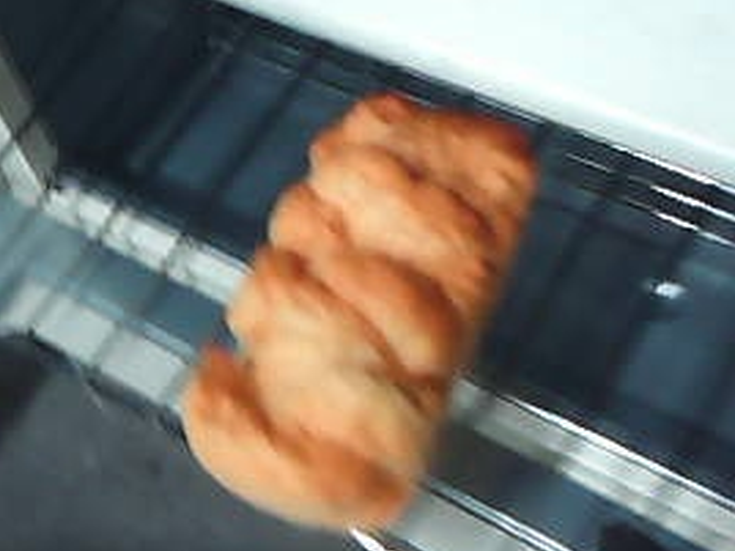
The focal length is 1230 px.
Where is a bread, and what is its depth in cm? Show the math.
Location: (366, 297)
Endpoints: (270, 511), (439, 109)
Size in the image = sqrt((439 - 270)^2 + (511 - 109)^2) = 436 px
True size: about 10.2 cm
Depth = focal length * true size / size in the image = 1230 * 10.2 / 436 = 28.8 cm
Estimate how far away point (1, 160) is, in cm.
37.8
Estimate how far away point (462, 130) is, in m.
0.28
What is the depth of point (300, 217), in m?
0.28
